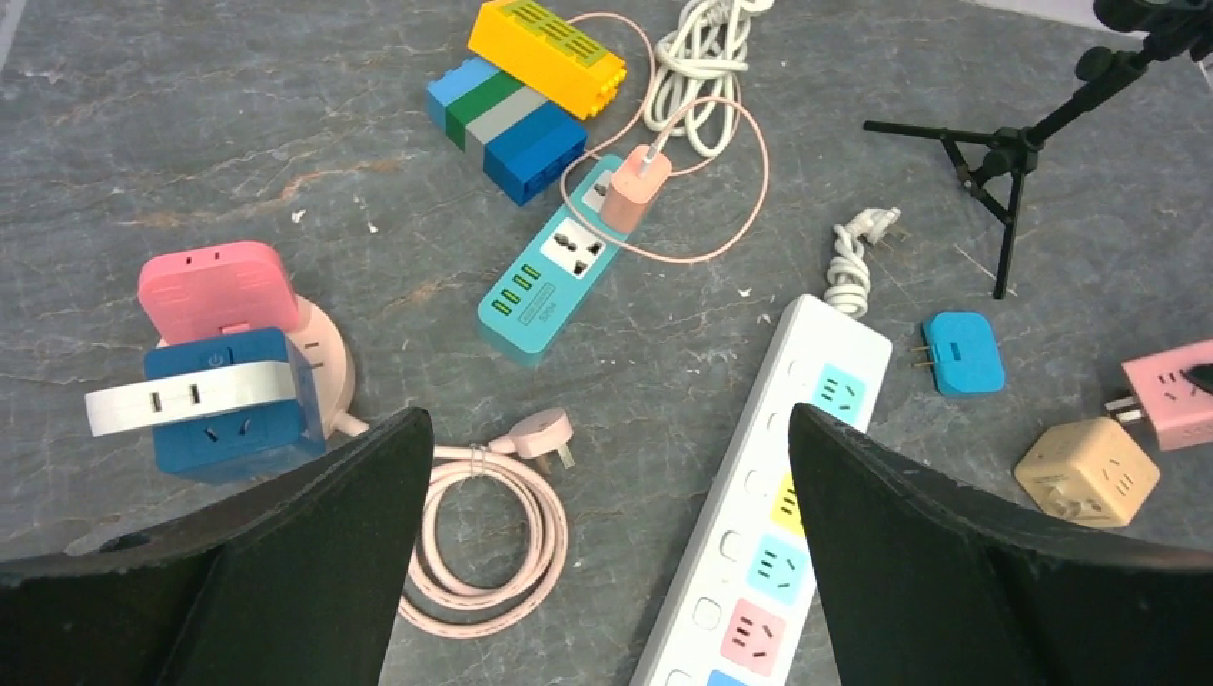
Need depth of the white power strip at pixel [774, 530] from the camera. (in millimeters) 383 millimeters
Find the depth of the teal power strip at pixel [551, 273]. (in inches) 15.8 inches
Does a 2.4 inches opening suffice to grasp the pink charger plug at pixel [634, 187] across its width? yes
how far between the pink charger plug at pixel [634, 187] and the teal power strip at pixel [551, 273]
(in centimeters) 7.6 centimeters
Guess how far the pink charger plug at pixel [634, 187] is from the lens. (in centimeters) 38.6 centimeters
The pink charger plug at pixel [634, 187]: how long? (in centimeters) 5.3 centimeters
